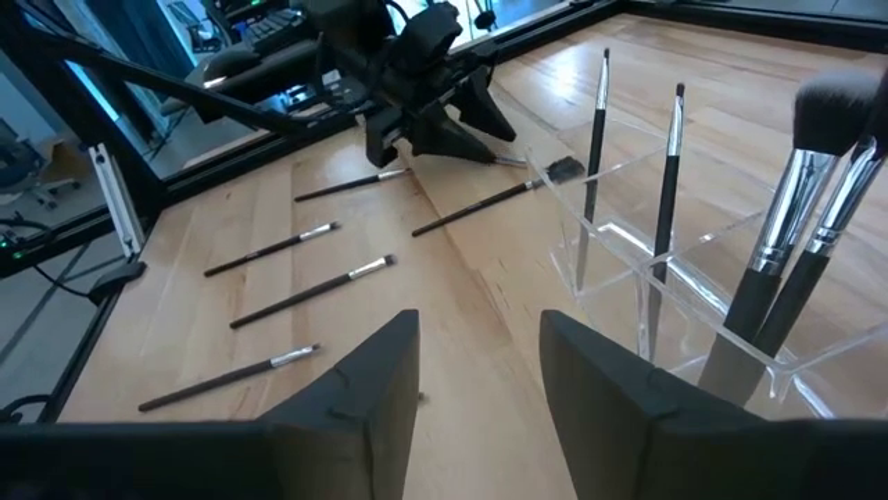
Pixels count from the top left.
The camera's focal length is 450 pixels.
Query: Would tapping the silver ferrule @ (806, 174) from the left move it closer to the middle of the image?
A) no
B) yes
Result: A
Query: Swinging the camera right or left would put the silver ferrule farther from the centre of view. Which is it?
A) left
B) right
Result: A
